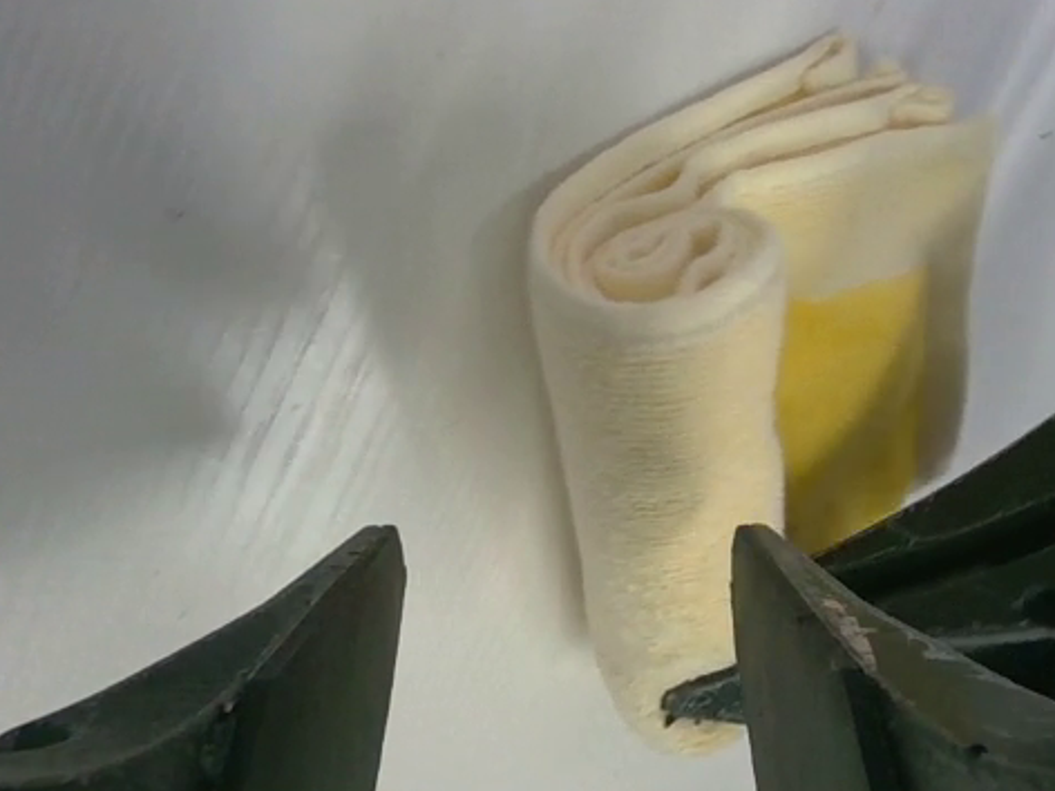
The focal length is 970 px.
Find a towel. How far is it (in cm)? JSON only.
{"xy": [736, 242], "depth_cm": 16.1}
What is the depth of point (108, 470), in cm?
13.9
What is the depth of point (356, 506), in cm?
17.4
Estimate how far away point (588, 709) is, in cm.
26.0
